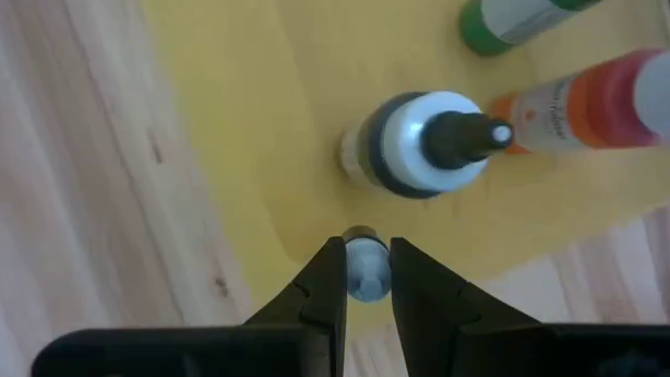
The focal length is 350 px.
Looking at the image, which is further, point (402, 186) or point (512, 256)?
point (512, 256)

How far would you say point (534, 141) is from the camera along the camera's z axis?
155mm

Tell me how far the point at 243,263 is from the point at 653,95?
178 millimetres

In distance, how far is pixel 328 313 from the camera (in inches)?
2.46

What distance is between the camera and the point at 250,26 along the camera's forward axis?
179 mm

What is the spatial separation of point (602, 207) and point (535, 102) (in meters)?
0.108

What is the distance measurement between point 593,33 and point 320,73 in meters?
0.163

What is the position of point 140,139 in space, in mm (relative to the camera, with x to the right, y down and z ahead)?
(-97, -24, 174)

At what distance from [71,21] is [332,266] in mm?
181

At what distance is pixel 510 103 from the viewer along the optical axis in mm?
174

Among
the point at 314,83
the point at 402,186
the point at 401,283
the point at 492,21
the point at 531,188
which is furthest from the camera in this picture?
the point at 531,188

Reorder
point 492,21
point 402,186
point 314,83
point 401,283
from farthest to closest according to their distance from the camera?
point 314,83, point 492,21, point 402,186, point 401,283

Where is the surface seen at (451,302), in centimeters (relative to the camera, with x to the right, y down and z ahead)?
(2.2, 2.1, 6.6)

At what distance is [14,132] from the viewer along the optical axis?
0.547 ft

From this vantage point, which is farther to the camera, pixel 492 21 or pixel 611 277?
pixel 611 277

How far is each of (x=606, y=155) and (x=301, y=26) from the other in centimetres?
19.3

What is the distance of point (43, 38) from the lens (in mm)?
166

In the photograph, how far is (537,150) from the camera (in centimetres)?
16.3

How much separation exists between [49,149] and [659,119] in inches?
9.77

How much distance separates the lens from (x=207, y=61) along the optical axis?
0.580ft

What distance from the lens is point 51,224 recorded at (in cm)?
17.1

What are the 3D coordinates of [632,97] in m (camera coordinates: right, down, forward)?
(0.097, -0.030, 0.115)
